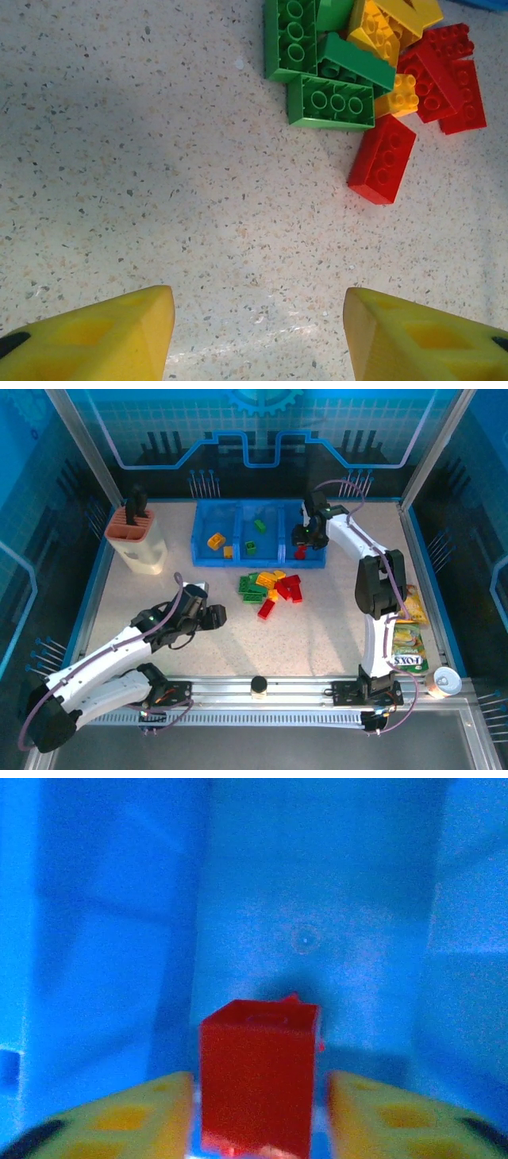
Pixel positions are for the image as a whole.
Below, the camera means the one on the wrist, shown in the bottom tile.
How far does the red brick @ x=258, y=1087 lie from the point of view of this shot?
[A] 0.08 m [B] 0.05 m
A
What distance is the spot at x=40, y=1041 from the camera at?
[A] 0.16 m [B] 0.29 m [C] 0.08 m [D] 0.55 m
C
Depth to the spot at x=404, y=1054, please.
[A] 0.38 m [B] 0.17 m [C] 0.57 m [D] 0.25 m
B
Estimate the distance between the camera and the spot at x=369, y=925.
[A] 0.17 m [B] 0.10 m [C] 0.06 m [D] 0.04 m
A
